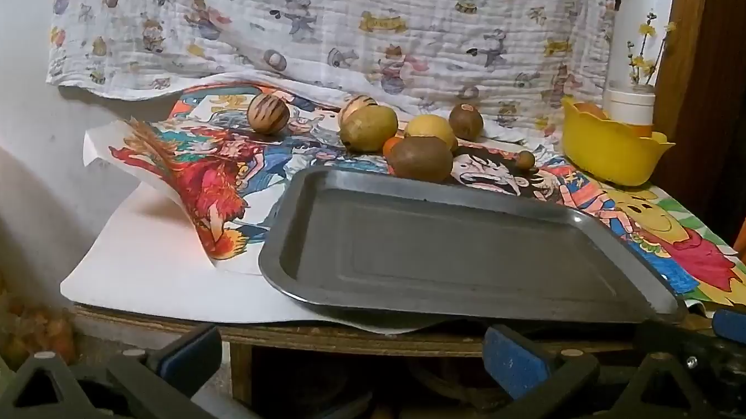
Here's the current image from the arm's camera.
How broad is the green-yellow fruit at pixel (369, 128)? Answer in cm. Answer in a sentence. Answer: Width-wise, the green-yellow fruit at pixel (369, 128) comes in at 6.7 cm.
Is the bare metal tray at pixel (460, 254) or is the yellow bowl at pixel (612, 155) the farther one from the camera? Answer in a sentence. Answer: Of the bare metal tray at pixel (460, 254) and the yellow bowl at pixel (612, 155), the one with the larger depth is the yellow bowl.
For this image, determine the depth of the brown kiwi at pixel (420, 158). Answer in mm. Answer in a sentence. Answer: In this image, the depth of the brown kiwi at pixel (420, 158) is roughly 402 mm.
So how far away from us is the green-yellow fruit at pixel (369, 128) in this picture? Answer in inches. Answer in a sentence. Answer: In camera coordinates, the green-yellow fruit at pixel (369, 128) has a depth of 17.8 in.
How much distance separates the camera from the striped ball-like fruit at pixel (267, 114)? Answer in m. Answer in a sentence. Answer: The striped ball-like fruit at pixel (267, 114) is at a depth of 0.454 m.
